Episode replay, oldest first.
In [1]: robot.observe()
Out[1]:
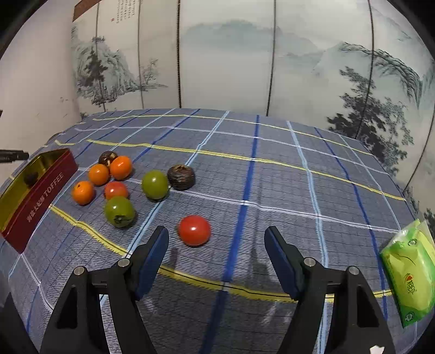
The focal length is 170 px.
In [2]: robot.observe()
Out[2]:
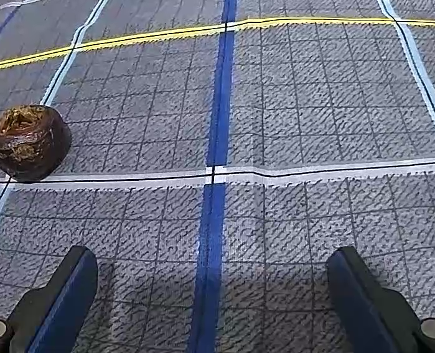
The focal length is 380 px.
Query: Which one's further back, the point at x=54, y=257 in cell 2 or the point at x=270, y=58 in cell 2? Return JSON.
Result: {"value": "point at x=270, y=58 in cell 2"}
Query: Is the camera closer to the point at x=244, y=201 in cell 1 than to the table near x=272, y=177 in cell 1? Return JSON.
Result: {"value": true}
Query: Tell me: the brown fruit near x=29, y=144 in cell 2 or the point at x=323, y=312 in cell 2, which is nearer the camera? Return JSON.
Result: {"value": "point at x=323, y=312 in cell 2"}
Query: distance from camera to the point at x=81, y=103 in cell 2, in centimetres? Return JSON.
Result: {"value_cm": 19.9}
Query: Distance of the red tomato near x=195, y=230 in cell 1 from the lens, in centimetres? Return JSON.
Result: {"value_cm": 14.9}
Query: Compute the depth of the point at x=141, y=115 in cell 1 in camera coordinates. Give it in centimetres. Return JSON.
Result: {"value_cm": 53.6}
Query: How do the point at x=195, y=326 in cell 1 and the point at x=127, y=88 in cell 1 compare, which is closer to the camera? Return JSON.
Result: {"value": "point at x=195, y=326 in cell 1"}
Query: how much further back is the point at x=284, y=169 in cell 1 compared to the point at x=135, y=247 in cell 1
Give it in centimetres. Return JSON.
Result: {"value_cm": 11.7}
